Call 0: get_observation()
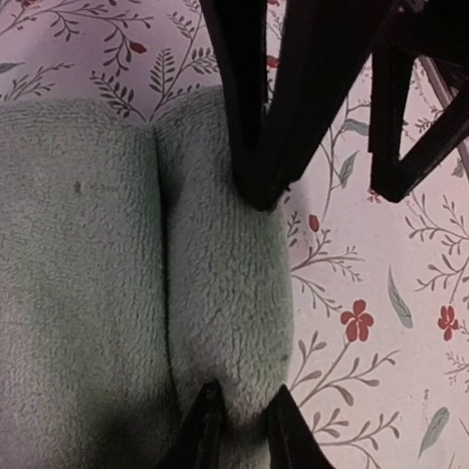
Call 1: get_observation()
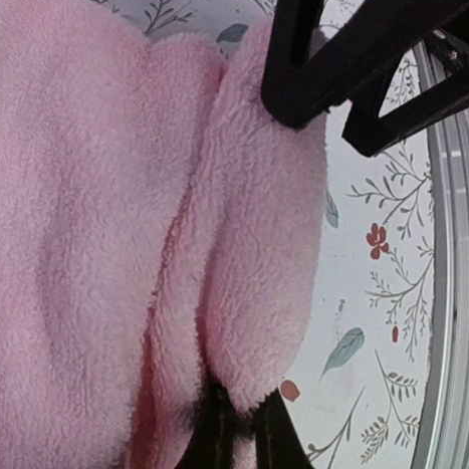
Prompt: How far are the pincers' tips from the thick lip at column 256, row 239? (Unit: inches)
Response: 2 in

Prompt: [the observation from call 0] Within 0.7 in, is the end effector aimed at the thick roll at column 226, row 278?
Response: No

